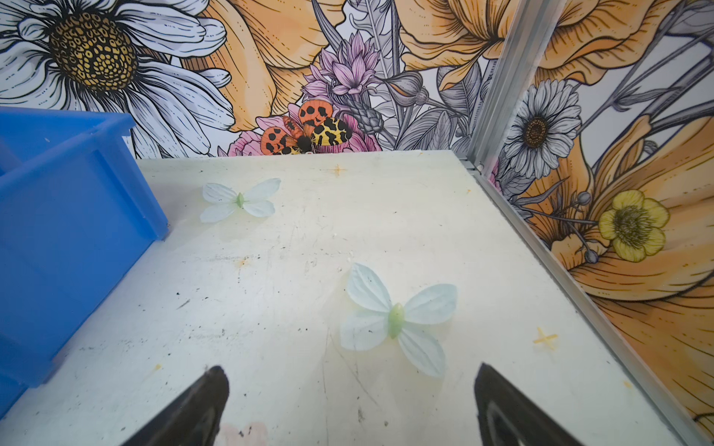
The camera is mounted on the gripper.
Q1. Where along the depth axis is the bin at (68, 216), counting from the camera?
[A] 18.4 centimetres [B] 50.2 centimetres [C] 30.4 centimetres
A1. A

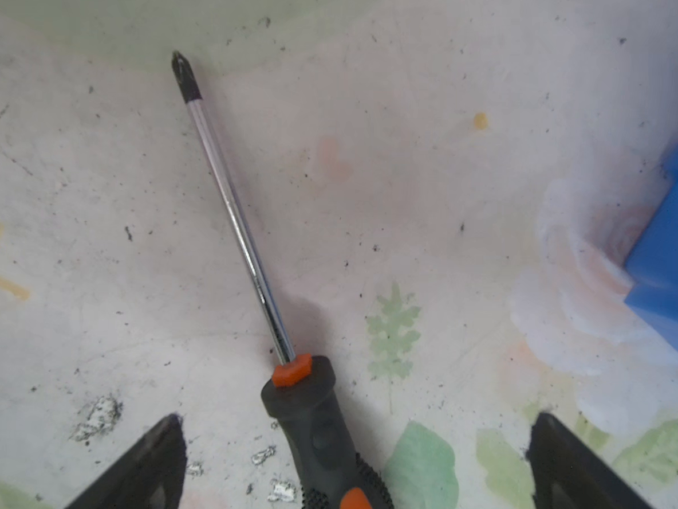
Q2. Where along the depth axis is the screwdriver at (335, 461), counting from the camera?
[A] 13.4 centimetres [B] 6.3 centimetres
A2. A

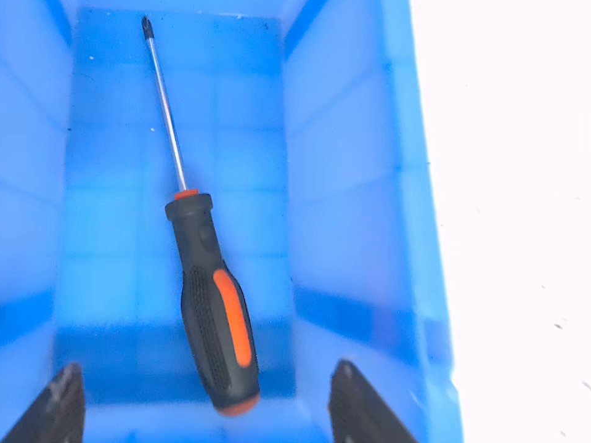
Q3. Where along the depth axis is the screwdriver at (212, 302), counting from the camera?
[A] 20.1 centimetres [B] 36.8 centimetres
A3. A

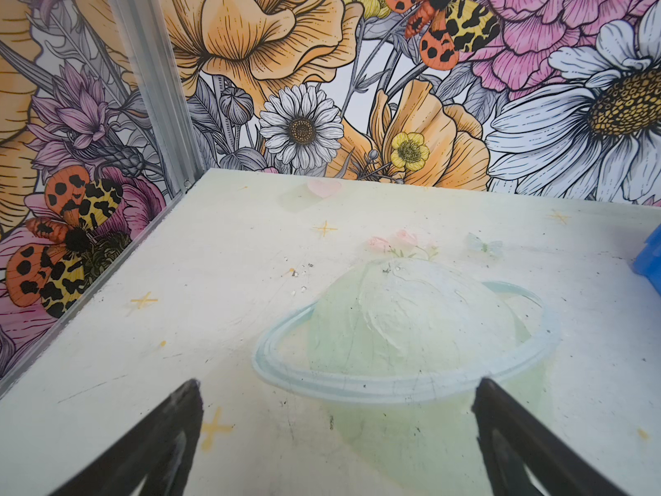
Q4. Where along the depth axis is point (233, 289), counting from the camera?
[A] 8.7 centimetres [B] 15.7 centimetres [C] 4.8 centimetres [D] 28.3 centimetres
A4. D

